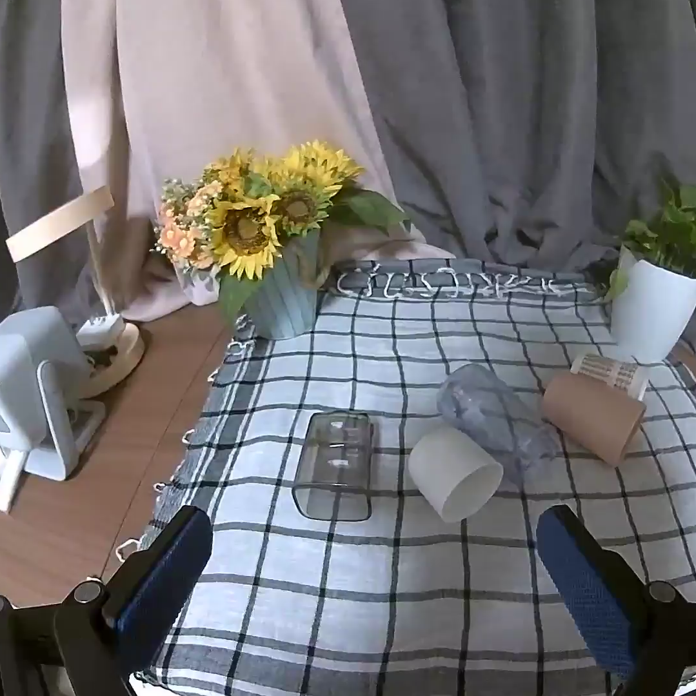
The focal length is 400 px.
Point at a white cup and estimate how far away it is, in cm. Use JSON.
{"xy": [455, 475], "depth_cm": 30.9}
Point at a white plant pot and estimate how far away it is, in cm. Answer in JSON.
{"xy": [653, 311], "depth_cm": 44.5}
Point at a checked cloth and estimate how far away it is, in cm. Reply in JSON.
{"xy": [402, 617], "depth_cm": 28.1}
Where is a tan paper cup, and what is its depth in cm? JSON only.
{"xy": [591, 413], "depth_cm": 36.1}
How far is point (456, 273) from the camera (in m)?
0.634
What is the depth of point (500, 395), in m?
0.460
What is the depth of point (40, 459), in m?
0.393
